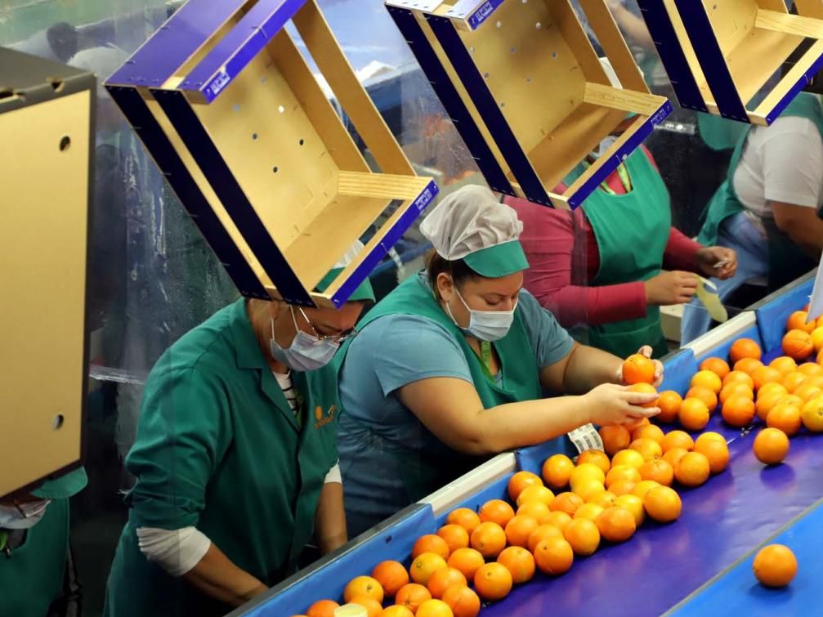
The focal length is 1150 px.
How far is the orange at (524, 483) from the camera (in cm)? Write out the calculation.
Edge pixels: (508, 497), (539, 477)
True size ≈ 10.1 cm
Size in the image = √((539 - 508)² + (497 - 477)²) = 37 px
Depth = focal length · true size / size in the image = 1150 · 10.1 / 37 = 313.9 cm
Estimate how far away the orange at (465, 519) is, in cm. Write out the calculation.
Edge pixels: (449, 513), (478, 525)
True size ≈ 8.1 cm
Size in the image = √((478 - 449)² + (525 - 513)²) = 31 px
Depth = focal length · true size / size in the image = 1150 · 8.1 / 31 = 300.5 cm
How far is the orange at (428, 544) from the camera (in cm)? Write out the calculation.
Edge pixels: (412, 547), (449, 548)
True size ≈ 9.3 cm
Size in the image = √((449 - 412)² + (548 - 547)²) = 37 px
Depth = focal length · true size / size in the image = 1150 · 9.3 / 37 = 289.1 cm
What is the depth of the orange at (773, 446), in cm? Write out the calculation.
Edge pixels: (771, 427), (771, 465)
True size ≈ 10.6 cm
Size in the image = 465 - 427 = 38 px
Depth = focal length · true size / size in the image = 1150 · 10.6 / 38 = 320.8 cm
